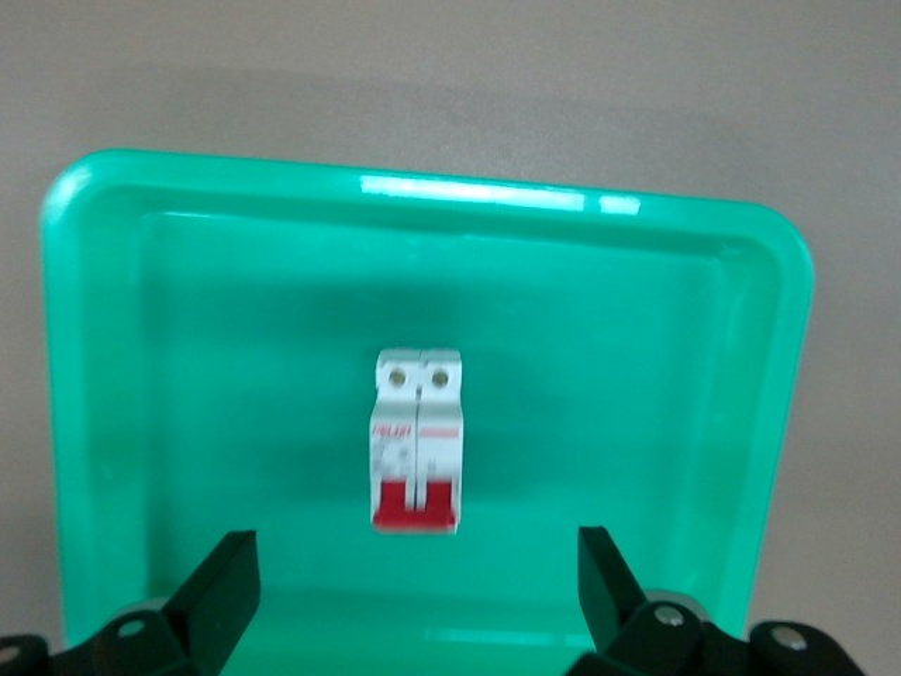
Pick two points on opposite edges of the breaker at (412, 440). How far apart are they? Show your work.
Physical span ~ 3.5 cm
Edges: (370, 440), (462, 440)
Apparent span = 462 - 370 = 92 px
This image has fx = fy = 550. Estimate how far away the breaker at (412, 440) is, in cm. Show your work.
Distance = focal length * physical span / apparent span = 550 * 3.5 / 92 = 20.9 cm
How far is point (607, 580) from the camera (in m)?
0.120
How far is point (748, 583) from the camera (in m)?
0.268
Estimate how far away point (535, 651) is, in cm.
29.3
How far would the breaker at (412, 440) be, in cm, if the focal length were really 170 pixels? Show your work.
Distance = focal length * physical span / apparent span = 170 * 3.5 / 92 = 6.5 cm
